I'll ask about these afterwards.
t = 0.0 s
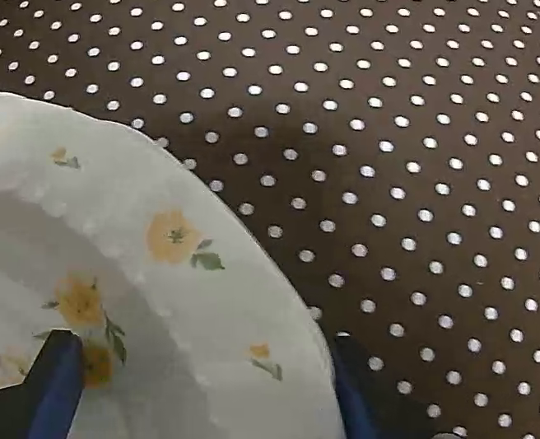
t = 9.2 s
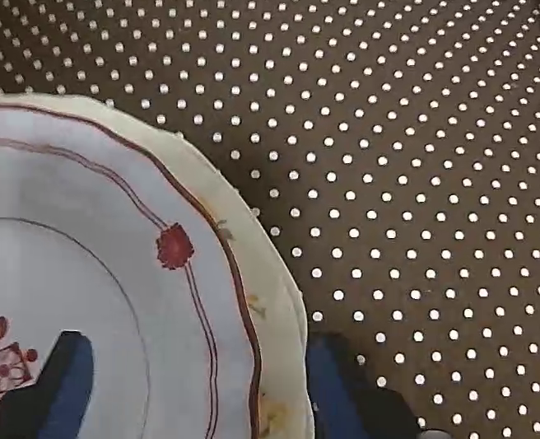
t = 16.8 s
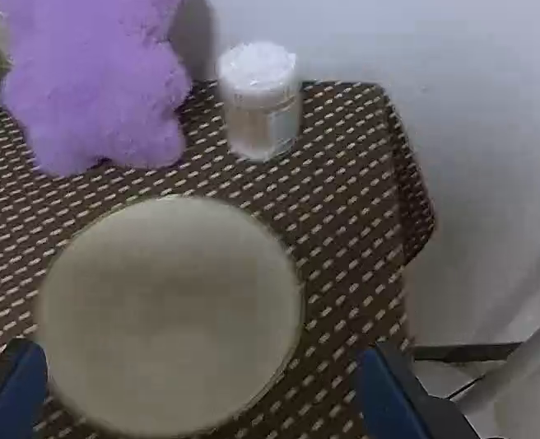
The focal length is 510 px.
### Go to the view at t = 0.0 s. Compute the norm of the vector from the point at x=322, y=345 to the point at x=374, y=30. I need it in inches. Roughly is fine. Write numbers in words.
five inches

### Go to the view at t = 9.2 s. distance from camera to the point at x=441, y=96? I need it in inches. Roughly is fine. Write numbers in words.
nine inches

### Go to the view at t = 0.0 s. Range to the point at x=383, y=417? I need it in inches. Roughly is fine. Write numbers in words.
three inches

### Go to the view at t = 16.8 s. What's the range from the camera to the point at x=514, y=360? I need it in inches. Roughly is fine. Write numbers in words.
twenty-two inches

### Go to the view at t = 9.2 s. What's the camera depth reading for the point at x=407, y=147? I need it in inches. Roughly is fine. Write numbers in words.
nine inches

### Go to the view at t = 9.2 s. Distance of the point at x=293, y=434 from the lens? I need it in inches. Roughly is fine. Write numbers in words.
five inches

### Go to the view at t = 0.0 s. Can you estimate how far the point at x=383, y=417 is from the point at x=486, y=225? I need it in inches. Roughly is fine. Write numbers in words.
four inches

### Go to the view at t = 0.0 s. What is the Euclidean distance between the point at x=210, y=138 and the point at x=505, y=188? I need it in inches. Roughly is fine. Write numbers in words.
four inches

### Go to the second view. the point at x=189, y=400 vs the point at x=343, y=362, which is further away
the point at x=189, y=400

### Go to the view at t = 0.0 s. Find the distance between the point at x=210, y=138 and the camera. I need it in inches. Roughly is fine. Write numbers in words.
six inches

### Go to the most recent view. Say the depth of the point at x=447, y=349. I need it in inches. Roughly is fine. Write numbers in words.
thirty-six inches

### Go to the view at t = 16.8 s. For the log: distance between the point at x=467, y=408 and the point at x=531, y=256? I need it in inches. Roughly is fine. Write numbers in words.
ten inches

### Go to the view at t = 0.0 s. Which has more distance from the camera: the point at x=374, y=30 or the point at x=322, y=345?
the point at x=374, y=30

